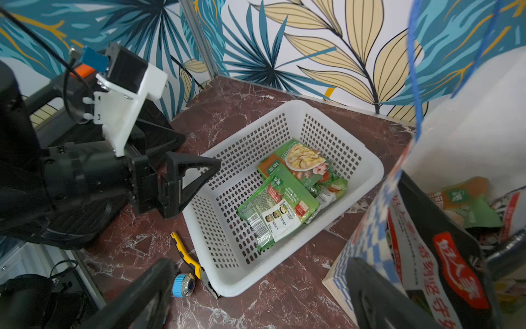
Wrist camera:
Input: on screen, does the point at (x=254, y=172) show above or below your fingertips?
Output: above
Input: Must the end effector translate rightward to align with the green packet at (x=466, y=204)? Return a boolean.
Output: true
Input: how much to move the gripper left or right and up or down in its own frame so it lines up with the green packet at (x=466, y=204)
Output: right 299 mm, then down 83 mm
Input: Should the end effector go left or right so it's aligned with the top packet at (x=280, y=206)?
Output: right
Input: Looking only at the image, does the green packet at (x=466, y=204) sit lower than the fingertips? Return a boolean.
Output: false
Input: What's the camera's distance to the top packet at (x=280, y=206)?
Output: 403 mm
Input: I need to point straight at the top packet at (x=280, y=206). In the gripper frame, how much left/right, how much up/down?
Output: right 45 mm, then down 173 mm
